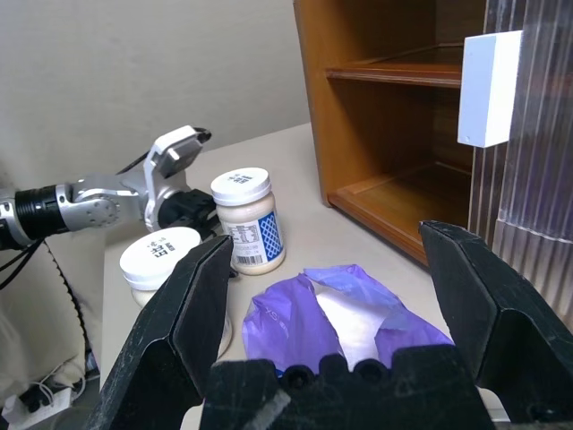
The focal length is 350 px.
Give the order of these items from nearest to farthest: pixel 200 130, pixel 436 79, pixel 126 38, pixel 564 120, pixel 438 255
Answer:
1. pixel 438 255
2. pixel 564 120
3. pixel 436 79
4. pixel 200 130
5. pixel 126 38

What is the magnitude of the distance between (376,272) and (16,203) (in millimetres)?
353

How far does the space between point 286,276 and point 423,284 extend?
11.3cm

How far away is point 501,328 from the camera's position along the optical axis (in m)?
0.067

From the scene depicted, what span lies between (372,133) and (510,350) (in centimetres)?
35.2

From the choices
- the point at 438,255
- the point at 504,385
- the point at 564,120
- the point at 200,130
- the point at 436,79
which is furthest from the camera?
the point at 200,130

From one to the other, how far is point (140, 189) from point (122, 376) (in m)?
0.335

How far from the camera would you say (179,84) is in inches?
33.53

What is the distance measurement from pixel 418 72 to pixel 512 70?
0.087 meters

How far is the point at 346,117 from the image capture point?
37.5cm

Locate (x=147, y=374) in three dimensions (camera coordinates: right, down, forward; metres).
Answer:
(-0.025, 0.029, 0.064)

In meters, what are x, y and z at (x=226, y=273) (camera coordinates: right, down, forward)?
(-0.016, 0.017, 0.102)

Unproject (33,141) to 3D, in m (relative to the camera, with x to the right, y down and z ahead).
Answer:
(-0.585, -0.172, 0.809)

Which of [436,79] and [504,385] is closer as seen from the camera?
[504,385]

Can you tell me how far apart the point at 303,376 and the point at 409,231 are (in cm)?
26.2

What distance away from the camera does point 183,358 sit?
6.9 centimetres

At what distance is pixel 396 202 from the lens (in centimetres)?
36.4

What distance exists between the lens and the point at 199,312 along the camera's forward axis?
78 millimetres

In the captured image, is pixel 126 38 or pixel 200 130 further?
pixel 126 38

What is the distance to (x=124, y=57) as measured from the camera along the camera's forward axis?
801mm

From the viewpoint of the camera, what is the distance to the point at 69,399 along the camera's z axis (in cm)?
105.2

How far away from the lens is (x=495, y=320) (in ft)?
0.221
